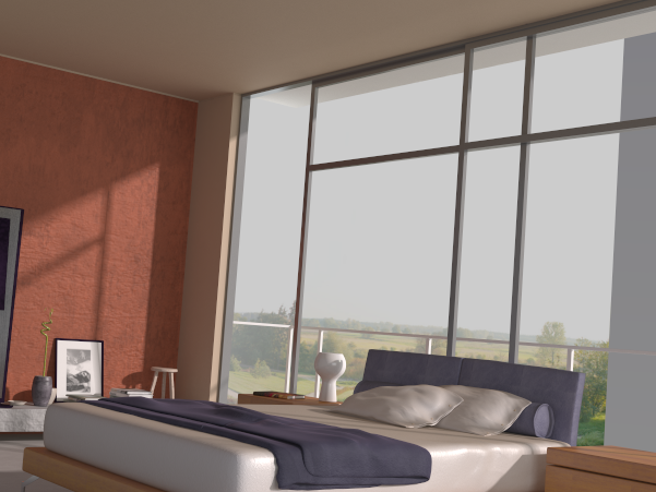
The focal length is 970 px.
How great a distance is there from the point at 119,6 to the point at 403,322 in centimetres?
1969

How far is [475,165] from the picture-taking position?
2601 centimetres

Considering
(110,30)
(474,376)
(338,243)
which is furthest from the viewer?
(338,243)

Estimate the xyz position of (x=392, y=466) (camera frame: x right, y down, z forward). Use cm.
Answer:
(28, 97, 426)

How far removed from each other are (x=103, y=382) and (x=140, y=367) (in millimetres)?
448

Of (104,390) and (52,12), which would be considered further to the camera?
(104,390)

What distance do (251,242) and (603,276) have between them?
9262mm

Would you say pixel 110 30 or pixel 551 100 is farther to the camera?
pixel 551 100

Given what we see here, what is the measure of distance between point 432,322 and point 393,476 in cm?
2152

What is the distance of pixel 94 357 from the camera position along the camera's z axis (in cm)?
842

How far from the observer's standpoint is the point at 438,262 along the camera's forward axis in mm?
25756

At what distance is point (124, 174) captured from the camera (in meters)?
8.70

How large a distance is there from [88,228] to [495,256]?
60.8 ft

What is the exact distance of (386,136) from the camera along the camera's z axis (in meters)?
26.0

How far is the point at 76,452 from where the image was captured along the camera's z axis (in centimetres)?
478

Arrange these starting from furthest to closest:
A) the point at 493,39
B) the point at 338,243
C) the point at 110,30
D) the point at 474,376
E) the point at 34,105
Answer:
1. the point at 338,243
2. the point at 34,105
3. the point at 110,30
4. the point at 493,39
5. the point at 474,376

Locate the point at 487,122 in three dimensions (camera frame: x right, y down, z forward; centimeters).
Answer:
(422, -328, 2611)

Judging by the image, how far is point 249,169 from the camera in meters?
25.8

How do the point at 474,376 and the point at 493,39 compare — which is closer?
the point at 474,376

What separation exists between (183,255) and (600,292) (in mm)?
18768

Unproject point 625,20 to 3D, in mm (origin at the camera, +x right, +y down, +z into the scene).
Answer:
(1883, -1431, 6285)

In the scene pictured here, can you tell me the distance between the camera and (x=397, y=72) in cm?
782

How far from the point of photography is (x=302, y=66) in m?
7.78
